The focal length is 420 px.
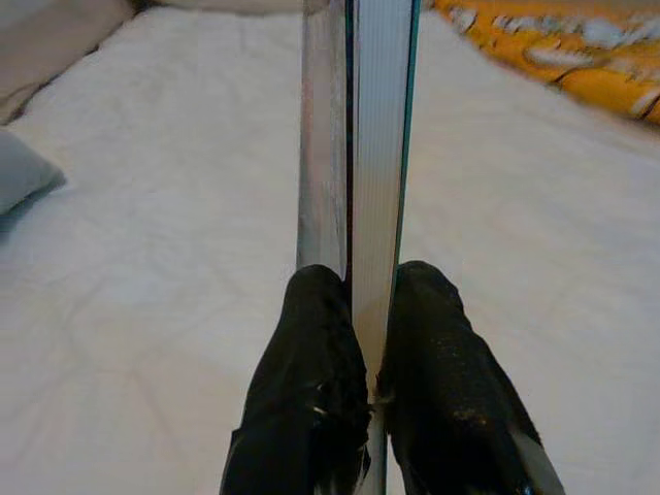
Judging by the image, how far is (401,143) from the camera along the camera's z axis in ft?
0.230

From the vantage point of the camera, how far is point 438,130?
0.578 meters

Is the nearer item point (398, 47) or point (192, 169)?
point (398, 47)

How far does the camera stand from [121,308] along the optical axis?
324 mm

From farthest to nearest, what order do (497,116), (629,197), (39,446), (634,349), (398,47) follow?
(497,116) → (629,197) → (634,349) → (39,446) → (398,47)

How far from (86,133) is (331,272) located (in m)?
0.562

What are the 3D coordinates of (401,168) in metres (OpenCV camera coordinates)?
(0.012, -0.013, 0.071)

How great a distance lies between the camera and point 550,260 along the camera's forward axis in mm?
397

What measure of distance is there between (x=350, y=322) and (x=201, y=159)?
18.26 inches

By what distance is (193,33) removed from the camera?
84.6 cm

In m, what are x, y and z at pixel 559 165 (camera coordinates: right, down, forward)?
(0.289, -0.103, 0.525)

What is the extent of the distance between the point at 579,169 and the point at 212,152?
17.66 inches

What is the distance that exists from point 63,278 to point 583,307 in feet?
1.415

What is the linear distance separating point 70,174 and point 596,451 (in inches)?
21.01

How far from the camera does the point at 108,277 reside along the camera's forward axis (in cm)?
34.8

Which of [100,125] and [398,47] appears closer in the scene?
[398,47]

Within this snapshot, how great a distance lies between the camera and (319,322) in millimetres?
69

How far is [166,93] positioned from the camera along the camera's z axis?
2.072 feet

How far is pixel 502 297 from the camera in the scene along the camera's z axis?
36.0 centimetres

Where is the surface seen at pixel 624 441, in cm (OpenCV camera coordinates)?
(19.2, 12.5, 27.5)

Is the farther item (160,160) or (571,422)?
(160,160)

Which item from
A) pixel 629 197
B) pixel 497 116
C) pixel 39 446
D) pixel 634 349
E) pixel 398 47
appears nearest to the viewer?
pixel 398 47

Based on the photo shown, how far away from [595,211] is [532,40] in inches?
22.03
